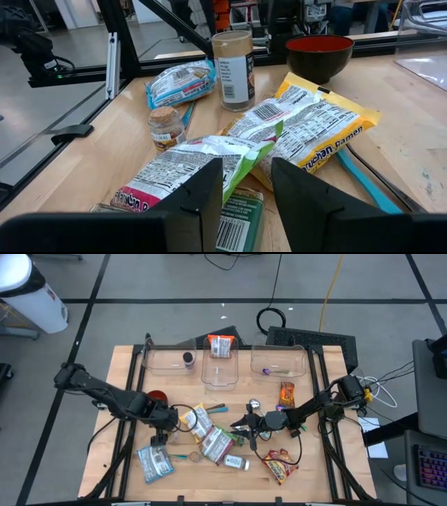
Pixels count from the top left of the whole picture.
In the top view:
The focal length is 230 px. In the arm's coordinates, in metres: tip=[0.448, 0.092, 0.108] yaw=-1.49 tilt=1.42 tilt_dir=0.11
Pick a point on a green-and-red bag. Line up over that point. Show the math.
Green-and-red bag: pixel (188, 165)
Where the gripper would land: (256, 245)
Error right in the image ~ -0.046 m
Error up in the image ~ 0.057 m
Image right, in the arm's axes = (cos(yaw), sin(yaw)) = (cos(-1.49), sin(-1.49)) = (0.081, -0.997)
Image up, in the arm's axes = (-sin(yaw), cos(yaw)) = (0.997, 0.081)
Move = error right * image right + error up * image up = -0.046 * (0.081, -0.997) + 0.057 * (0.997, 0.081) = (0.053, 0.050) m
Target = tip + move = (0.448, 0.092) + (0.053, 0.050) = (0.501, 0.142) m
Length of the move = sqrt(0.053**2 + 0.050**2) = 0.073 m
Already lined up (within 0.02 m)? 0.073 >= 0.02, so no
